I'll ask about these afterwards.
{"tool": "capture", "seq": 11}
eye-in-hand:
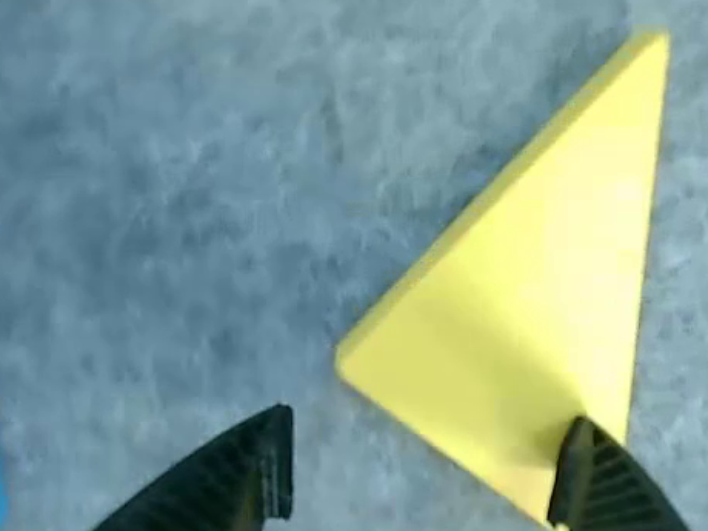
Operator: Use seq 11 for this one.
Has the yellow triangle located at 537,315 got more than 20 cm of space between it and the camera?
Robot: No
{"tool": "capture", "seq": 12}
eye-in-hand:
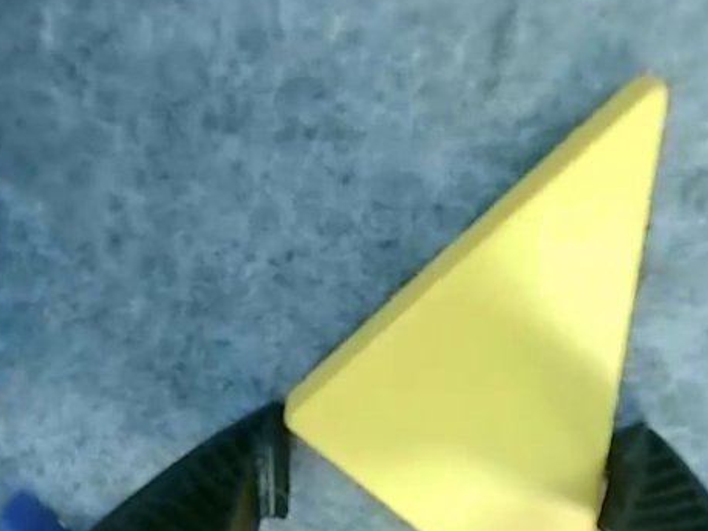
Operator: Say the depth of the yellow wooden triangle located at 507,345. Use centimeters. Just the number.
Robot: 10.1
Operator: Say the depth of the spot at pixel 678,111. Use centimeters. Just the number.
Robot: 9.7
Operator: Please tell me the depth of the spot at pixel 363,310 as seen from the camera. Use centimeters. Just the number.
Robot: 10.6
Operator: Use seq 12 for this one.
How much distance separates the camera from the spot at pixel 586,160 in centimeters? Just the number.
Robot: 9.2
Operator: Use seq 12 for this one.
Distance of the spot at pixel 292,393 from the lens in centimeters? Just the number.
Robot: 11.0
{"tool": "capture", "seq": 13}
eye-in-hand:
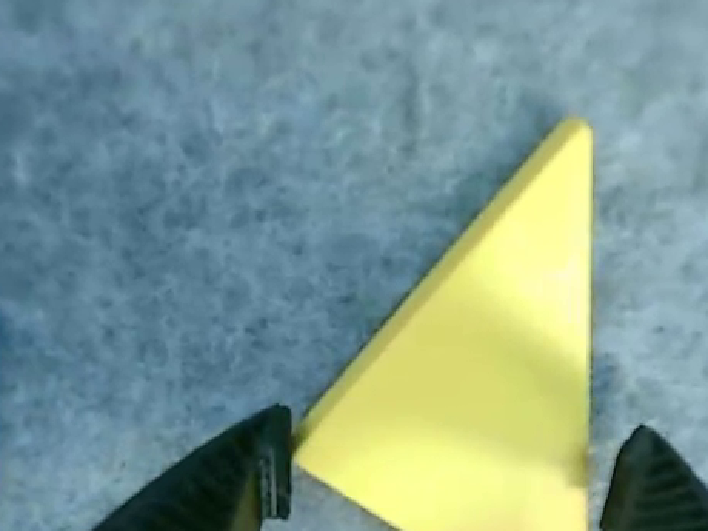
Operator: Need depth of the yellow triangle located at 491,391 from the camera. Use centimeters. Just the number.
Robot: 11.0
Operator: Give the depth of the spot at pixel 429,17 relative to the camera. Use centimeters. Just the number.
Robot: 10.1
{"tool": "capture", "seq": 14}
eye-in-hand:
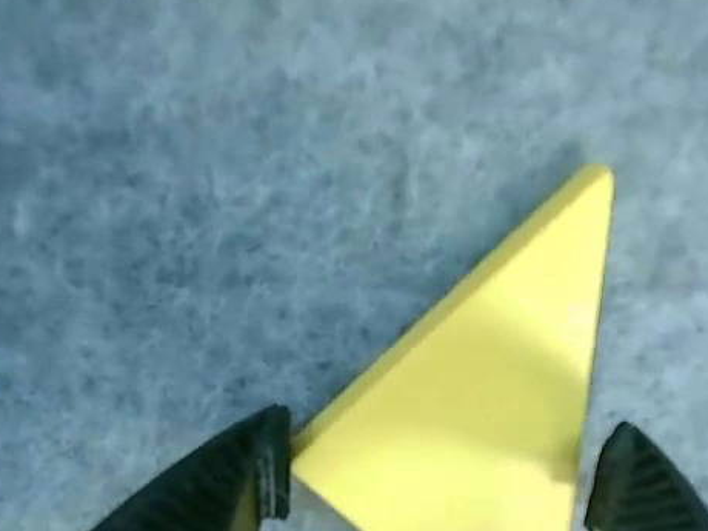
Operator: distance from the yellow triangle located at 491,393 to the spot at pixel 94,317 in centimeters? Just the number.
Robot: 6.6
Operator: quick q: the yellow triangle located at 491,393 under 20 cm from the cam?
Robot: Yes
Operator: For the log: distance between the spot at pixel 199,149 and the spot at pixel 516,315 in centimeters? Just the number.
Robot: 5.6
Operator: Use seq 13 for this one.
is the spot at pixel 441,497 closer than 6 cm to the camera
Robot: No
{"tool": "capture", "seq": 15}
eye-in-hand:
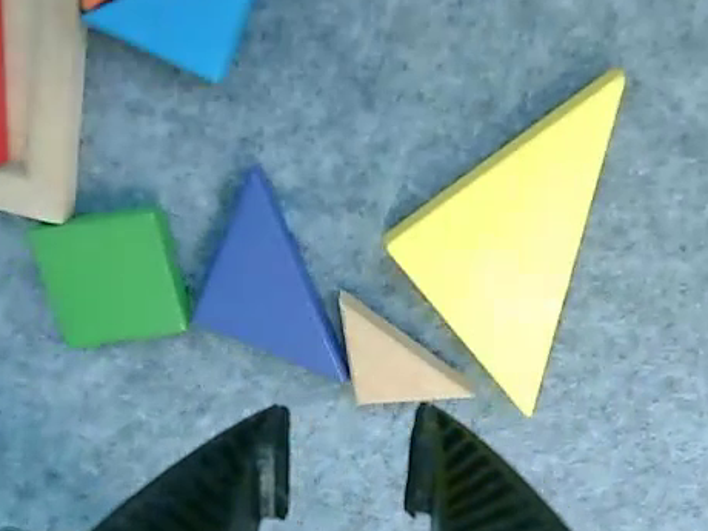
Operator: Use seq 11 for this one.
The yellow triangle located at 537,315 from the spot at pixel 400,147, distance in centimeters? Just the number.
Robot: 3.5
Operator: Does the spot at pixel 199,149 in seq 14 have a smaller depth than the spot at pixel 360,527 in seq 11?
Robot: Yes
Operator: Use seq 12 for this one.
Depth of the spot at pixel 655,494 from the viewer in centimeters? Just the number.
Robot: 9.6
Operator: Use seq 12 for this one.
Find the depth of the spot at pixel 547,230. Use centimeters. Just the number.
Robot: 9.6
